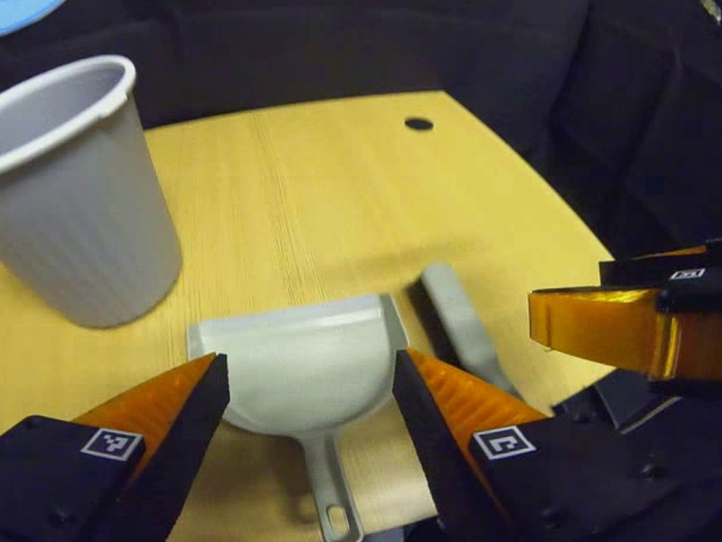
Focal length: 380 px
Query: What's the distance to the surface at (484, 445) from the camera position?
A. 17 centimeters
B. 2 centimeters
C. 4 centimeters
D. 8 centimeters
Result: D
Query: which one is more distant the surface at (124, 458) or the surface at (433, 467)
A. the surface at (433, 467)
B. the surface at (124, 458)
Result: A
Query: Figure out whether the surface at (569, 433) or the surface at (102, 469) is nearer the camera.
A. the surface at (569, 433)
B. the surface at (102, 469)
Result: B
